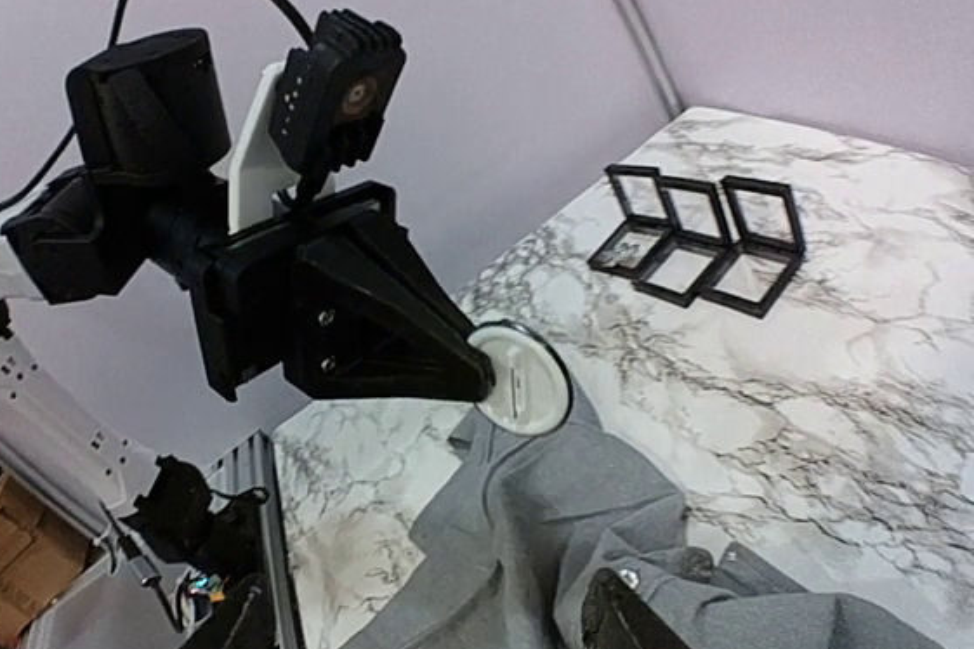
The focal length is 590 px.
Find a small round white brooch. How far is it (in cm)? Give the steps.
Position in the image: (519, 380)
Endpoints: (515, 324), (529, 436)
Span in pixels = sqrt((529 - 515)^2 + (436 - 324)^2) = 113 px
True span ≈ 3.6 cm
Distance = focal length * true span / span in pixels = 590 * 3.6 / 113 = 18.8 cm
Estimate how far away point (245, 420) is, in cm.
76.1
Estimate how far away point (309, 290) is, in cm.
20.4
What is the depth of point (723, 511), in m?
0.323
